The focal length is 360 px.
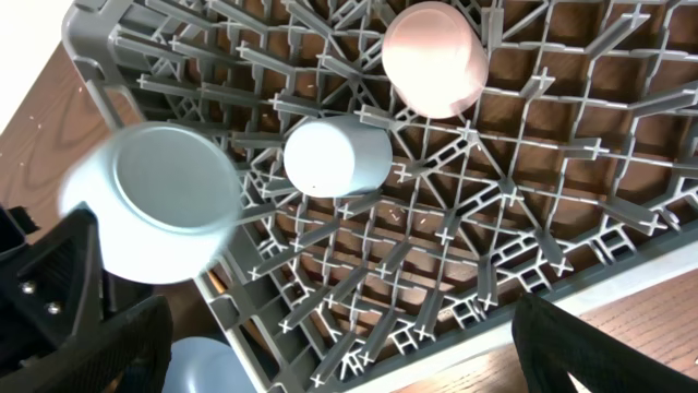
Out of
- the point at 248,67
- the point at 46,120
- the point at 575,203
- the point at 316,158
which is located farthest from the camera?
the point at 46,120

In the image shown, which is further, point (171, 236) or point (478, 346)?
point (478, 346)

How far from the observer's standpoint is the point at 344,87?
0.339 meters

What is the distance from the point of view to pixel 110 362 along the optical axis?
0.072 meters

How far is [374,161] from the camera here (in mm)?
285

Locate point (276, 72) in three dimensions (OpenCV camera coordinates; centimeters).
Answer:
(-7.3, -12.9, 37.5)

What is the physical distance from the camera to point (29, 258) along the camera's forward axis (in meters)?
0.213

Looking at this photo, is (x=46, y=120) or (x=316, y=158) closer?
(x=316, y=158)

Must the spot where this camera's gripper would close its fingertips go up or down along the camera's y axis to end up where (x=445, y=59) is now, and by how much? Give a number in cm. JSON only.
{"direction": "up", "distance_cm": 11.7}

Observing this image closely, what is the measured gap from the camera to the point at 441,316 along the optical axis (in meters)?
0.344

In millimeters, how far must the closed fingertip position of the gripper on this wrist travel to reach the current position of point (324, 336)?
329

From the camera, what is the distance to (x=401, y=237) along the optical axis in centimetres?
34.9

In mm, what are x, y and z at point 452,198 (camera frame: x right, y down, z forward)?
(97, 3, 322)

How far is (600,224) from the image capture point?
0.274 metres

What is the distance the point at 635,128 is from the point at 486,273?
6.05 inches

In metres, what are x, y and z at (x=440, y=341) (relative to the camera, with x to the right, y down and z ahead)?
(0.091, 0.141, 0.340)

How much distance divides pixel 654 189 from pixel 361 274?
0.246 meters

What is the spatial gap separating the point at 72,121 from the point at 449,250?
55.1cm

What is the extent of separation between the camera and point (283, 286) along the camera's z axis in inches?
15.52

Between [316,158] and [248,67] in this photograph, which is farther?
[248,67]

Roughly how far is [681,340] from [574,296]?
92 millimetres

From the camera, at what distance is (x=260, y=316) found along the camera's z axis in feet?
1.169

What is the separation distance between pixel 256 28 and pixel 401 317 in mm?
324

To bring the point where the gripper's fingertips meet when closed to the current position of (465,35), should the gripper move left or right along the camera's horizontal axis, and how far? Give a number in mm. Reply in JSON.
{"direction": "right", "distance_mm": 72}

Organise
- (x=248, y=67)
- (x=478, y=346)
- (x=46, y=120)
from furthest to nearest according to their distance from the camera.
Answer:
1. (x=46, y=120)
2. (x=248, y=67)
3. (x=478, y=346)

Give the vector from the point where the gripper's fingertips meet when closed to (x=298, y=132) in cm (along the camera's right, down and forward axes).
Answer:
(-3.4, -8.0, 16.3)

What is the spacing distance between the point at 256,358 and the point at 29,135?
1.747ft
